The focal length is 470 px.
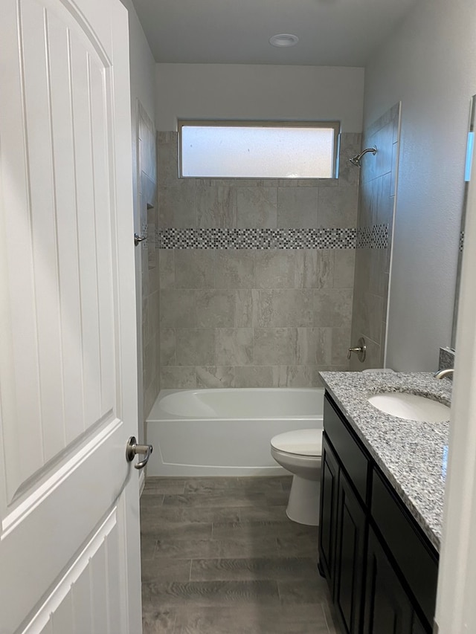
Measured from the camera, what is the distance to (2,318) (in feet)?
2.28

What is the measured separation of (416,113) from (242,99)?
145 centimetres

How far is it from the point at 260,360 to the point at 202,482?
1090 millimetres

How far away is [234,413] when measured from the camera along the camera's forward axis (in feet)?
12.3

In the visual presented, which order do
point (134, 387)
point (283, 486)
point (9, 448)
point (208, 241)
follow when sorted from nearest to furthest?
point (9, 448), point (134, 387), point (283, 486), point (208, 241)

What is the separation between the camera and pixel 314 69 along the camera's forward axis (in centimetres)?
343

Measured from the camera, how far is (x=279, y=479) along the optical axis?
10.2 feet

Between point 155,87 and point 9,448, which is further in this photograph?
point 155,87

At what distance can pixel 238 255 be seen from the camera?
3650 mm

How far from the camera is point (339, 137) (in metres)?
3.55

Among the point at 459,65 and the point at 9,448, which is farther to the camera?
the point at 459,65

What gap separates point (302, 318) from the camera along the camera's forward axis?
3738mm

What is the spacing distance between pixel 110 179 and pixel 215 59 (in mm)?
2704

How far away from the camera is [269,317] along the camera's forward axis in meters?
3.72

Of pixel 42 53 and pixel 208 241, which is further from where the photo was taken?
pixel 208 241

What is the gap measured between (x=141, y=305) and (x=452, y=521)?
2.52m

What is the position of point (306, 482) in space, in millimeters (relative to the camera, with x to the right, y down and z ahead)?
(377, 908, 2578)

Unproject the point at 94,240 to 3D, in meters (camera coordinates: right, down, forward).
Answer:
(-0.30, -0.16, 1.00)

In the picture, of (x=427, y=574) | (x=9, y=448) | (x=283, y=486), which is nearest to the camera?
(x=9, y=448)

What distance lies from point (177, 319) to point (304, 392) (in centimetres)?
116

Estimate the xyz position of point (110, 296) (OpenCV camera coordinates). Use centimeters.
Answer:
(-29, -5, 109)

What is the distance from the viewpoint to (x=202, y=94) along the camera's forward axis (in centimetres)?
345

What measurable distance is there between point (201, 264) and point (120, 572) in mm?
2662
